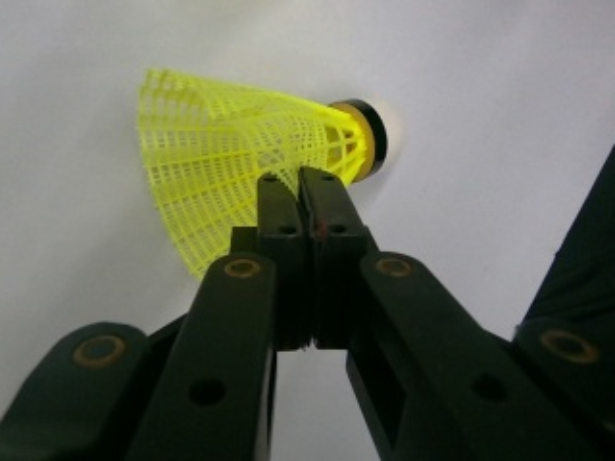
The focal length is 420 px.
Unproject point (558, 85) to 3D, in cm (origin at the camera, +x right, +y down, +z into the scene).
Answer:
(10.6, -6.2, 18.6)

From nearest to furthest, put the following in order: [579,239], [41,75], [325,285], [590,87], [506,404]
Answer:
[506,404] → [325,285] → [41,75] → [590,87] → [579,239]

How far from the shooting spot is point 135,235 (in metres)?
0.128

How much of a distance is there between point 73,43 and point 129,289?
0.254 feet

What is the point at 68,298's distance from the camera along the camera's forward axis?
12.2 centimetres

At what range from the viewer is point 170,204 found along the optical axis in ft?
0.416

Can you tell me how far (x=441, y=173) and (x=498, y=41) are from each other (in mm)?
60

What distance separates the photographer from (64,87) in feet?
0.391

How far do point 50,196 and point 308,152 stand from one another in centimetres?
7.9

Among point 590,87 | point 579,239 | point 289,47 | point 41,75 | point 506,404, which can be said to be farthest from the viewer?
point 579,239

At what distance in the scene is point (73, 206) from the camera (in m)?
0.121

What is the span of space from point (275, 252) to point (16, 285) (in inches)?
3.42

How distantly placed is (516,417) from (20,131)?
137 mm

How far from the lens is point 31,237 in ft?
0.385

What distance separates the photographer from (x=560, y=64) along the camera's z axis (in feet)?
0.610

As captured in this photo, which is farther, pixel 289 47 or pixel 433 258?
pixel 433 258

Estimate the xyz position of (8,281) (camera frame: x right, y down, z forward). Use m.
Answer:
(-0.089, 0.015, 0.116)

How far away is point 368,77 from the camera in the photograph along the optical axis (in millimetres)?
155

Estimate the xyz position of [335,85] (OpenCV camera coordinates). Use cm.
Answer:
(1.0, -5.2, 15.0)

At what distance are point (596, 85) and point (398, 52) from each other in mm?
99

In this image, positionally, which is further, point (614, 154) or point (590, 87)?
point (614, 154)

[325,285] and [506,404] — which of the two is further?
[325,285]

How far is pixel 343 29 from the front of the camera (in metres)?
0.151
